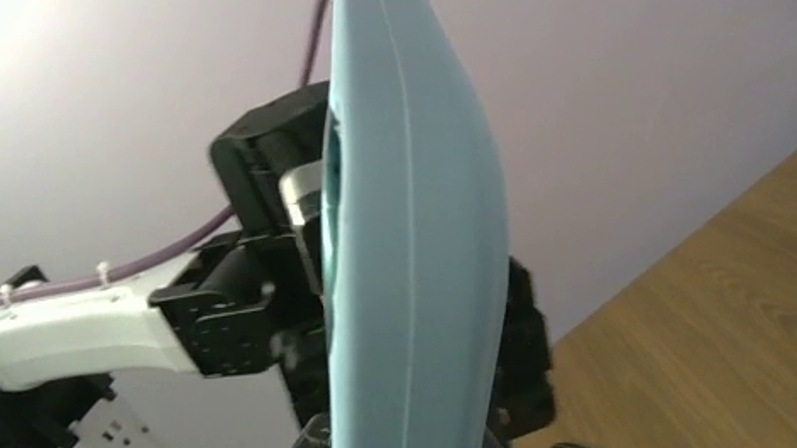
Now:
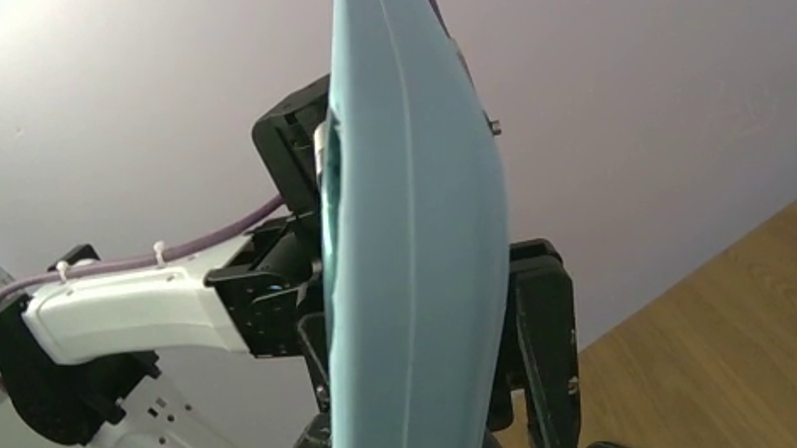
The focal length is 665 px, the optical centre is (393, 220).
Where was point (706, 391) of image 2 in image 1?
[660, 387]
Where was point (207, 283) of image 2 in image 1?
[151, 303]
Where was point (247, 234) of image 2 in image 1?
[194, 251]
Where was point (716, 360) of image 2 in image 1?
[668, 356]
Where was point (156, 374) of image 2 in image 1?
[111, 396]
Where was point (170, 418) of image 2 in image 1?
[125, 442]
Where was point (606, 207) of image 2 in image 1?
[558, 211]
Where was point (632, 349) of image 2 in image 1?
[588, 350]
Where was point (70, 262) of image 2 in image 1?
[14, 285]
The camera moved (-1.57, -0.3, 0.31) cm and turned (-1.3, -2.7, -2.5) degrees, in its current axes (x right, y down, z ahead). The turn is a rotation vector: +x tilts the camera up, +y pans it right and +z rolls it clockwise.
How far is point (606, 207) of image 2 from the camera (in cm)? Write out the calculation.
Match in image 1: (558, 211)
Lens distortion: small
With the camera's turn undone = (558, 211) rotated by (1.3, 2.7, 2.5) degrees = (592, 204)
Disparity in x = 592 - 606 = -14 px
Pixels from centre = 592 - 393 = 199 px
Depth = (focal length · move right - pixels from centre · move ahead) / disparity = (665 · (-1.57) - 199 · 0.31) / (-14) = (-1044.05 - 61.69) / (-14) = -1105.74 / (-14) = 79.0 cm
